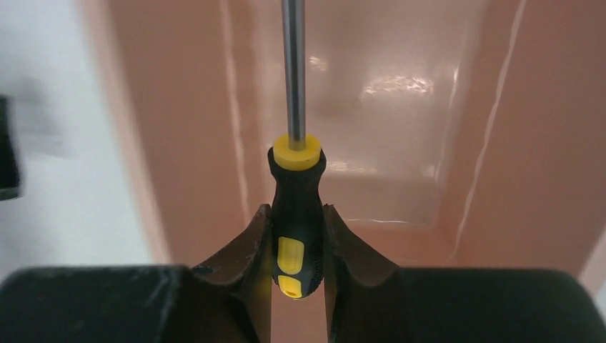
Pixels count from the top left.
Compare the depth of the spot at pixel x=58, y=216 and the spot at pixel x=512, y=110; which is closer to the camera?
A: the spot at pixel x=58, y=216
B: the spot at pixel x=512, y=110

B

which one closer to camera, the spot at pixel x=576, y=120 or the spot at pixel x=416, y=236?
A: the spot at pixel x=576, y=120
B: the spot at pixel x=416, y=236

A

Distance of the spot at pixel x=376, y=163 from the lens?
A: 184 mm
B: 275 mm

B

Work out how far the spot at pixel x=450, y=239 is from the camera's viewpoint.
A: 270 mm
B: 60 mm
C: 128 mm
D: 29 mm

A

